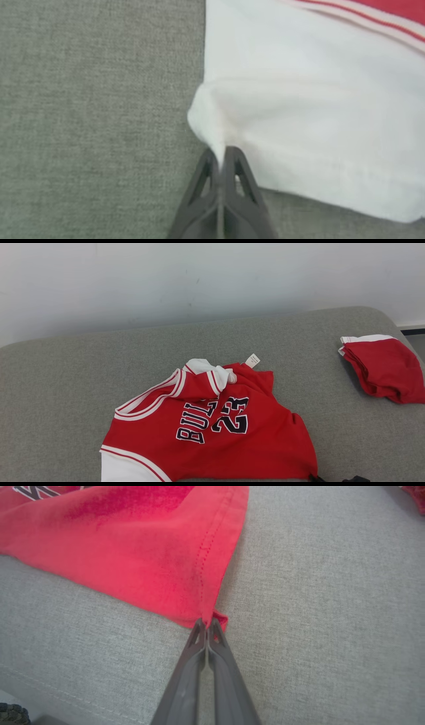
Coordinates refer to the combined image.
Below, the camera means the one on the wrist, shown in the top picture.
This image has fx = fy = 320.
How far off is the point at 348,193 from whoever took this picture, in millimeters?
Roughly 113 mm from the viewpoint.
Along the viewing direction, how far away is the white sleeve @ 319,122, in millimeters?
That's 119 mm.
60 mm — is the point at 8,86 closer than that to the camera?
no
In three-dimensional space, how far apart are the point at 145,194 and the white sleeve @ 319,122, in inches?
The distance is about 2.8 in.
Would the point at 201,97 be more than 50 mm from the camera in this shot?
yes
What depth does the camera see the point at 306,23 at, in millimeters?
Roughly 135 mm.
